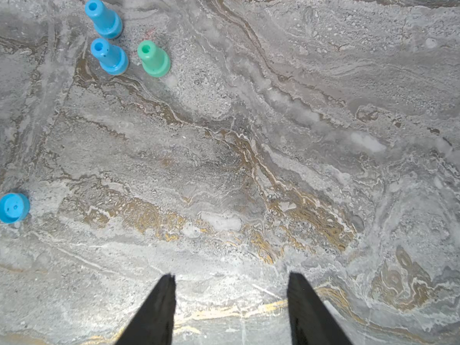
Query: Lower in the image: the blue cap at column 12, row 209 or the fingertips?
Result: the fingertips
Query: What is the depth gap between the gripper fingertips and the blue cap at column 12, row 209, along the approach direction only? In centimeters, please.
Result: 12.9 cm
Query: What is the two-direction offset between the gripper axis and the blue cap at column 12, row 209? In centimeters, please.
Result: 21.2 cm to the left, 7.5 cm down
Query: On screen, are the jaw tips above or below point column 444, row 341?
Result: above
